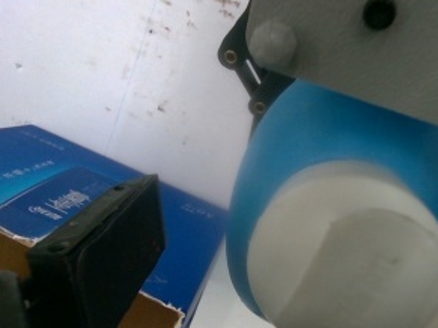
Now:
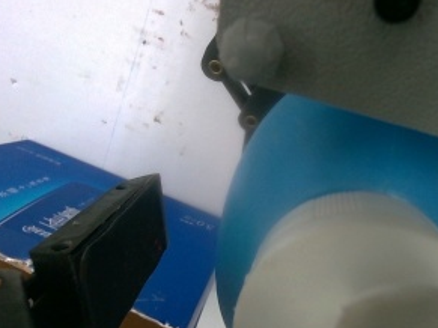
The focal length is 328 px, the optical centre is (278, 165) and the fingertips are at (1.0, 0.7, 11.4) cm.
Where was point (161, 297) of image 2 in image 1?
[164, 279]
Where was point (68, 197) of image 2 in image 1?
[72, 181]
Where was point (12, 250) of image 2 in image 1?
[19, 228]
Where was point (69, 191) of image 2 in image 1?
[74, 175]
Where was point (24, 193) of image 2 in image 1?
[29, 175]
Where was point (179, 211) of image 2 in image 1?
[180, 199]
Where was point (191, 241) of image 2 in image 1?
[193, 227]
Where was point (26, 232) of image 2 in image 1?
[32, 212]
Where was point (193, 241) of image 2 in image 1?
[194, 227]
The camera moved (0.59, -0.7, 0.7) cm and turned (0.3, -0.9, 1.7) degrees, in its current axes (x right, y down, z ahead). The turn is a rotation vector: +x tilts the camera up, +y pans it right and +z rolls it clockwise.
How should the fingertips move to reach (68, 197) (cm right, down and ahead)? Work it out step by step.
Same point in image 1: (72, 181)
Lens distortion: small
Without the rotation = (72, 181) rotated by (-0.3, 0.9, -1.7) degrees = (80, 189)
Disparity in x = 80 - 68 = 12 px
Pixels from centre = 80 - 278 = -198 px
Depth = (focal length · move right - pixels from centre · move ahead) / disparity = (328 · 0.59 - (-198) · 0.7) / 12 = (193.52 - (-138.6)) / 12 = 332.12 / 12 = 27.7 cm
Right of the camera ≈ -17.9 cm
Down from the camera ≈ 2.7 cm
From the fingertips = (right, down, depth) - fingertips = (-17.9, 2.7, 27.7) - (1.0, 0.7, 11.4) = (-18.9, 2.0, 16.3) cm
Between the fingers? no
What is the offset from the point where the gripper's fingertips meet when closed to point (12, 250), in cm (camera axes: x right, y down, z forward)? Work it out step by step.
Same point in image 1: (19, 228)
Lens distortion: small
Without the rotation = (19, 228) rotated by (-0.3, 0.9, -1.7) degrees = (29, 237)
Disparity in x = 29 - 12 = 17 px
Pixels from centre = 29 - 278 = -249 px
Depth = (focal length · move right - pixels from centre · move ahead) / disparity = (328 · 0.59 - (-249) · 0.7) / 17 = (193.52 - (-174.3)) / 17 = 367.82 / 17 = 21.6 cm
Right of the camera ≈ -17.7 cm
Down from the camera ≈ 5.6 cm
From the fingertips = (right, down, depth) - fingertips = (-17.7, 5.6, 21.6) - (1.0, 0.7, 11.4) = (-18.7, 4.9, 10.2) cm
Between the fingers? no
